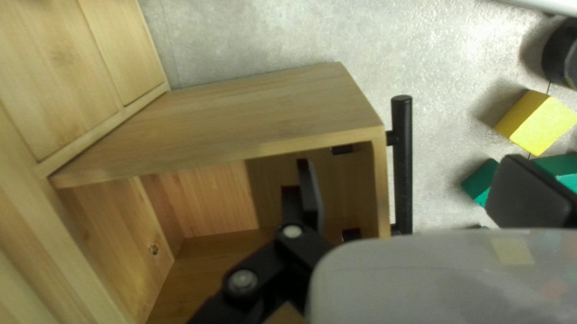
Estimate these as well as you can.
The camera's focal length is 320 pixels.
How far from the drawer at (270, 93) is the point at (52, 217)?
Just about 13.2 centimeters.

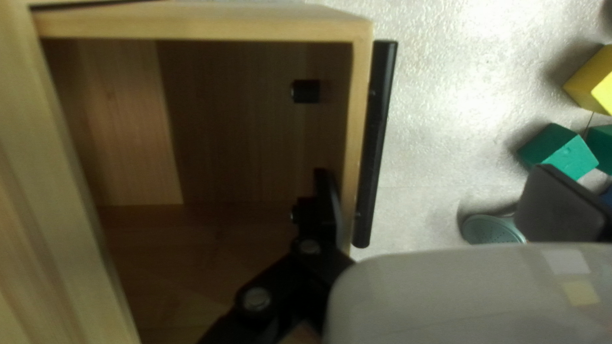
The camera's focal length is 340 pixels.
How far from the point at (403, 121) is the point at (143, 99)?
Just about 19.4 centimeters.

